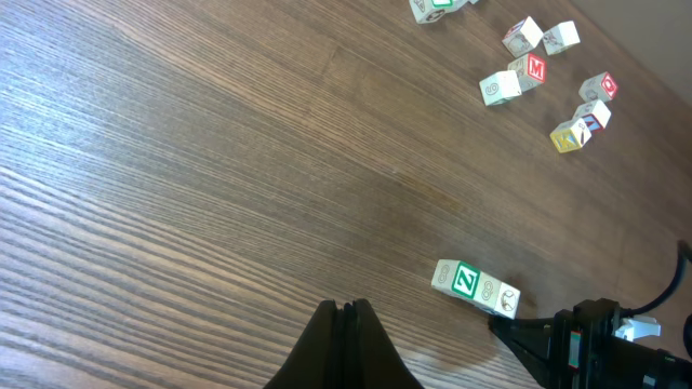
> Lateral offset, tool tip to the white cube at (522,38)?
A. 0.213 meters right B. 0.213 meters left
A
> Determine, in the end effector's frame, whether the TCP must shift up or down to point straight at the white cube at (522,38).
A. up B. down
A
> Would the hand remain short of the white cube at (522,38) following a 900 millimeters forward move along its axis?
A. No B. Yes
A
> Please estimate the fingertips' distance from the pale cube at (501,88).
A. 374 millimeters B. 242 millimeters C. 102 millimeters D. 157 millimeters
A
